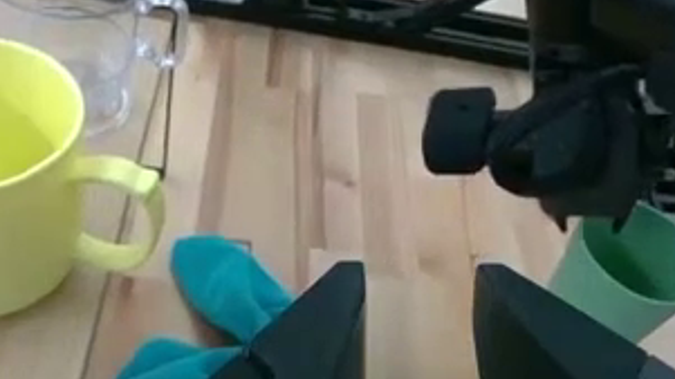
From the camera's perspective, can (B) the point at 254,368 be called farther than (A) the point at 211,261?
No

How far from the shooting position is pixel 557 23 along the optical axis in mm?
353

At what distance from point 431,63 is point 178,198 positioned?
325mm

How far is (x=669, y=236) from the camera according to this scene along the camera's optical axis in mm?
480

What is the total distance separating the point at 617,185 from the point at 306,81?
402mm

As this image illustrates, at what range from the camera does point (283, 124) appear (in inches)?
25.69

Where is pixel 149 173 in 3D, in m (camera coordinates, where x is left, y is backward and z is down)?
(0.072, -0.279, -0.006)

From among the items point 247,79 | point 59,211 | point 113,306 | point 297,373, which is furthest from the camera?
point 247,79

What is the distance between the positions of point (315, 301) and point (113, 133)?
0.336m

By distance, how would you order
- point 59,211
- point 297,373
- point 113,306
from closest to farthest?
point 297,373, point 59,211, point 113,306

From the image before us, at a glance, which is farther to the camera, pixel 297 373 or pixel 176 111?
pixel 176 111

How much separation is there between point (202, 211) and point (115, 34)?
191 millimetres

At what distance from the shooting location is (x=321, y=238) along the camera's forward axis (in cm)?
57.1

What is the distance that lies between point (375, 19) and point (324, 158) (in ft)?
0.641

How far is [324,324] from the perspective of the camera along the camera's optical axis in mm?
83

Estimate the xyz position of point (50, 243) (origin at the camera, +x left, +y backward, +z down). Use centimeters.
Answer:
(11.2, -28.8, 2.1)

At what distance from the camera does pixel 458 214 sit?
622 millimetres

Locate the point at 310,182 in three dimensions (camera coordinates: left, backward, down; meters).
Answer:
(0.022, -0.611, -0.006)

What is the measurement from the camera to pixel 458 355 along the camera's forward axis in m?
0.523

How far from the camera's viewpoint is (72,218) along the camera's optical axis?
29.4 cm

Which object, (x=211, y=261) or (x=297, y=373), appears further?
(x=211, y=261)

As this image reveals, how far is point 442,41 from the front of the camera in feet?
2.504

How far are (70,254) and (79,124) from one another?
6.6cm
